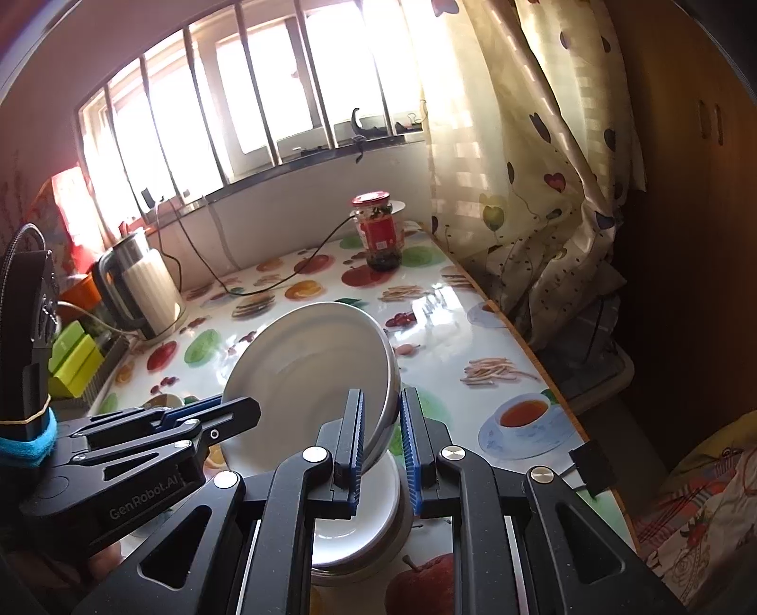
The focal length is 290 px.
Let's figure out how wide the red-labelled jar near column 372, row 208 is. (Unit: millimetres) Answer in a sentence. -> The breadth of the red-labelled jar near column 372, row 208 is about 62 mm.
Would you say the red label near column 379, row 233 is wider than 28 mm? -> Yes.
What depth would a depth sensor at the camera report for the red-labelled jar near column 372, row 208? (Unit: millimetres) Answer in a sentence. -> The red-labelled jar near column 372, row 208 lies at roughly 453 mm from the camera.
